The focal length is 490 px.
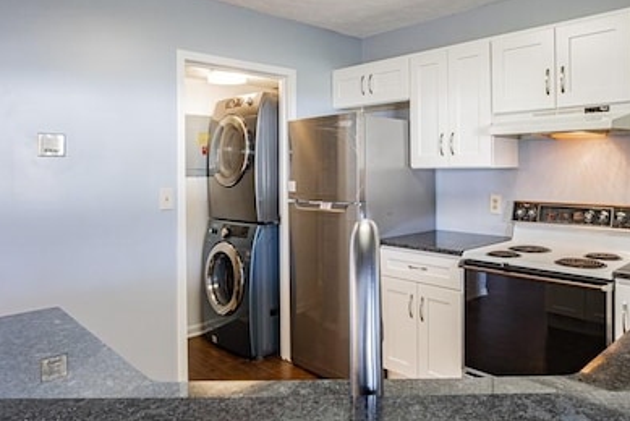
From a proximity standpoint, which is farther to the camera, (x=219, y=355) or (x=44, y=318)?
(x=219, y=355)

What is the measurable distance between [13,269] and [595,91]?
2.90 meters

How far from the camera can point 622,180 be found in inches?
97.3

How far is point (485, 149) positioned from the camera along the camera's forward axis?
2733 millimetres

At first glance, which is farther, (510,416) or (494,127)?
(494,127)

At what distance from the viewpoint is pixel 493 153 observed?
8.93ft

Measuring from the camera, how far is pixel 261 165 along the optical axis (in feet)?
11.3

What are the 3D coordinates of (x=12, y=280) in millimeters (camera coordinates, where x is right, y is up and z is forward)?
(-1382, -317, 2488)

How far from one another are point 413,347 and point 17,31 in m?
2.58

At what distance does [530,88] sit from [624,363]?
188 centimetres

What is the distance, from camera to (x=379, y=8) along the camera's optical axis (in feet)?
10.2

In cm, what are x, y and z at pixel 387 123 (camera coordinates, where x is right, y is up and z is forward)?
(48, 56, 311)

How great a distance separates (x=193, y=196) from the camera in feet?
13.8

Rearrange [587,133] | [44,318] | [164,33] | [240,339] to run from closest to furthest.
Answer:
[44,318]
[587,133]
[164,33]
[240,339]

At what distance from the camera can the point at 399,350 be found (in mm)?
2920

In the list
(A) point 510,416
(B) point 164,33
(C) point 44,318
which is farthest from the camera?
(B) point 164,33

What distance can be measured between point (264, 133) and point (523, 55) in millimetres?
1781

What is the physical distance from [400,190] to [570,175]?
1035 millimetres

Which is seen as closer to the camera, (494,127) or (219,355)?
(494,127)

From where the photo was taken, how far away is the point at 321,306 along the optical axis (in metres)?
3.20

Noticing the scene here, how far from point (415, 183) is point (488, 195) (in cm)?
49

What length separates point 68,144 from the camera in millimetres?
2610

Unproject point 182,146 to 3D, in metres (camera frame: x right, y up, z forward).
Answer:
(-0.75, 0.38, 2.95)
